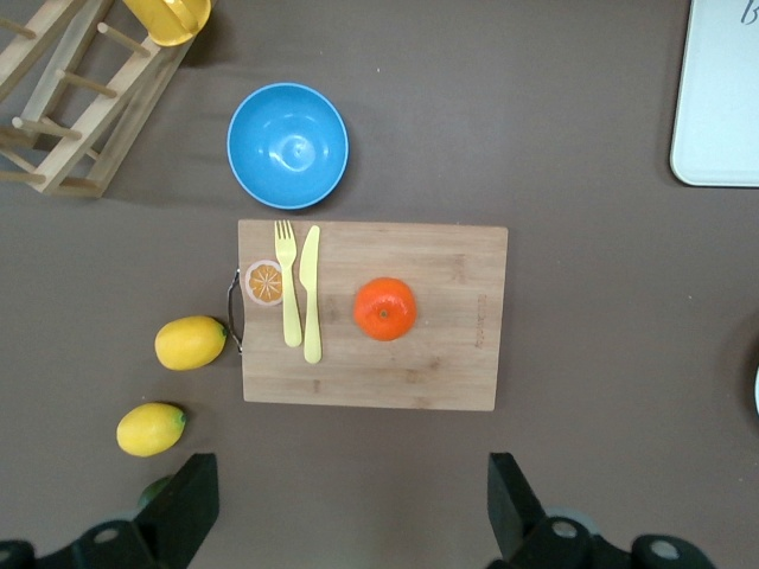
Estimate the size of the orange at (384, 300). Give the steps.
Physical size ~ 7.3 cm
Endpoints: (384, 277), (384, 340)
Size in the image = 340 - 277 = 63 px
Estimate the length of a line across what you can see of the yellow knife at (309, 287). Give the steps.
Physical size ~ 16.5 cm
Endpoints: (309, 231), (310, 362)
Size in the image = sqrt((310 - 309)**2 + (362 - 231)**2) = 131 px
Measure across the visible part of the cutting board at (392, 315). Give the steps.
Physical size ~ 32.3 cm
Endpoints: (245, 310), (501, 319)
Size in the image = sqrt((501 - 245)**2 + (319 - 310)**2) = 256 px
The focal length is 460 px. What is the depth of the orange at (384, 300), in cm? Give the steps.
Depth = focal length * physical size / size in the image = 460 * 7.3 / 63 = 53.3 cm
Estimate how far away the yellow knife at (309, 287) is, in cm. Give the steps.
Depth = focal length * physical size / size in the image = 460 * 16.5 / 131 = 57.9 cm
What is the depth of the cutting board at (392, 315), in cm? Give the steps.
Depth = focal length * physical size / size in the image = 460 * 32.3 / 256 = 58.0 cm
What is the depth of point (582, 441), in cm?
61.2
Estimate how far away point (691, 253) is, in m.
0.56
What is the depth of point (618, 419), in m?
0.60
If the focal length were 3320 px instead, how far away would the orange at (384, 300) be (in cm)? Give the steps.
Depth = focal length * physical size / size in the image = 3320 * 7.3 / 63 = 384.7 cm
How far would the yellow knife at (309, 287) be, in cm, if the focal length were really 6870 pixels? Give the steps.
Depth = focal length * physical size / size in the image = 6870 * 16.5 / 131 = 865.3 cm
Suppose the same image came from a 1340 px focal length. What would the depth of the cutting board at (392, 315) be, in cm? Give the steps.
Depth = focal length * physical size / size in the image = 1340 * 32.3 / 256 = 169.1 cm
